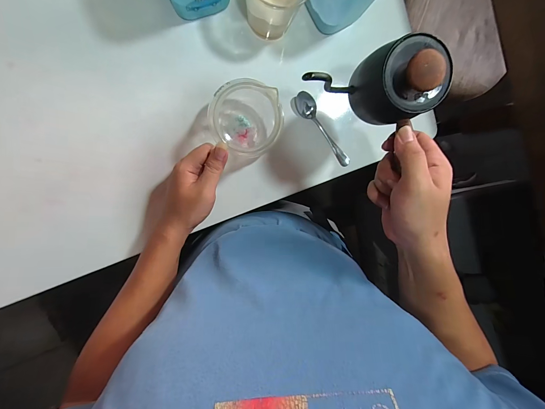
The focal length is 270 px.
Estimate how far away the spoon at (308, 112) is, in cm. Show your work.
Edge pixels: (294, 97), (349, 160)
True size across the line of sight ≈ 13.6 cm
Apparent size = sqrt((349 - 294)^2 + (160 - 97)^2) = 84 px
Distance from the camera = focal length * true size / apparent size = 270 * 13.6 / 84 = 43.7 cm
